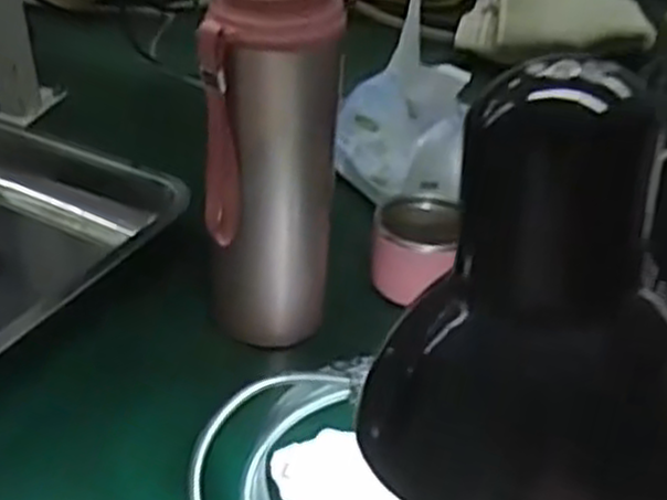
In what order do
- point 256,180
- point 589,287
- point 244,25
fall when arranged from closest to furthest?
1. point 589,287
2. point 244,25
3. point 256,180

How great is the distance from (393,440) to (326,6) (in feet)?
0.857

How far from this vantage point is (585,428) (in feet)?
0.873

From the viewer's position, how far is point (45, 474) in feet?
1.667

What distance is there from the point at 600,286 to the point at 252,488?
0.691 feet

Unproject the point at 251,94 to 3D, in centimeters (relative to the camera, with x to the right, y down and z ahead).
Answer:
(-4.5, -8.3, 46.0)

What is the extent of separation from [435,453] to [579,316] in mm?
60

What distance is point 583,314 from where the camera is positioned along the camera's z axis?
26.2cm

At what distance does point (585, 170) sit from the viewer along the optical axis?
253mm

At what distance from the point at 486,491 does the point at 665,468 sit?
5.2cm

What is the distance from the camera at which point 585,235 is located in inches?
10.14

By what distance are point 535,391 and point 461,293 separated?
1.45 inches

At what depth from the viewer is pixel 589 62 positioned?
0.245 metres

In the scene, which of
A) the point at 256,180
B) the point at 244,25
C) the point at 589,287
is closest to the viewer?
the point at 589,287

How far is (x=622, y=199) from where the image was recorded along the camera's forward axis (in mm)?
255

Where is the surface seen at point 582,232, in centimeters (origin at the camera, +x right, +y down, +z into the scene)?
(6.9, -0.4, 25.7)

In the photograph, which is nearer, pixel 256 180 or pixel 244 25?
pixel 244 25

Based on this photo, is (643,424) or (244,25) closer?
(643,424)

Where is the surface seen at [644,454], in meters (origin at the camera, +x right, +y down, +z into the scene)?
(0.091, 0.062, 0.269)

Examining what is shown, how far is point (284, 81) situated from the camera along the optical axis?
462mm

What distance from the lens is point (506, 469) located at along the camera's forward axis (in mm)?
269

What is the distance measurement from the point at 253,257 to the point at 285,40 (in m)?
0.138
